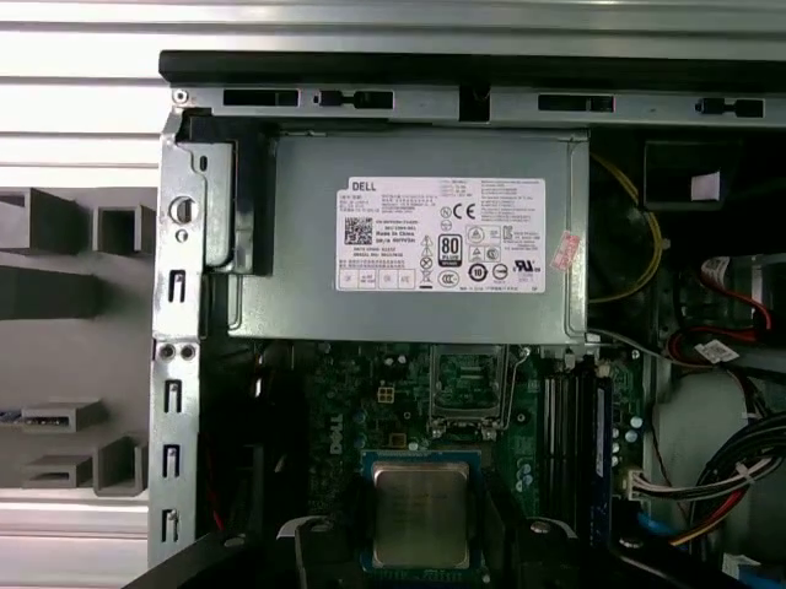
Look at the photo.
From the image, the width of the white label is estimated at 4.2 centimetres.
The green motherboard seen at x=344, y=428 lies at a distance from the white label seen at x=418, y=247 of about 18.0 centimetres.
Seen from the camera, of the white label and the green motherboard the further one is the green motherboard.
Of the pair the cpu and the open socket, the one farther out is the open socket.
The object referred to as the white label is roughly 7.7 centimetres long.
